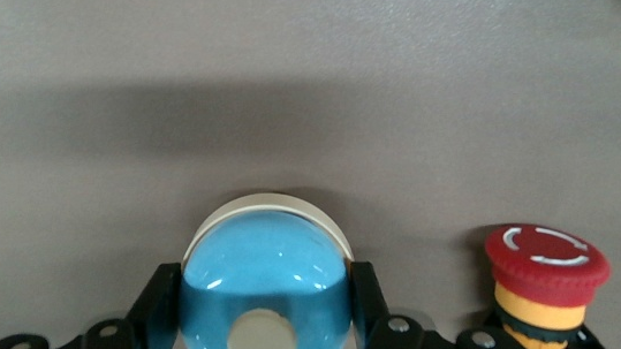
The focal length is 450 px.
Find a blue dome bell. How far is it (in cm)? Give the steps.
Location: (266, 302)
Opposite edges: (179, 290), (350, 297)
Apparent size = √((350 − 179)² + (297 − 290)²) = 171 px
True size ≈ 5.3 cm
Depth = focal length × true size ÷ apparent size = 450 × 5.3 ÷ 171 = 13.9 cm
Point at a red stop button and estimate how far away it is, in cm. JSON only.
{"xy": [544, 286], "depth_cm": 14.4}
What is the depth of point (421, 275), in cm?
17.6
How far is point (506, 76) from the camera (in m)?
0.164
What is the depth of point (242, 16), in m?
0.165
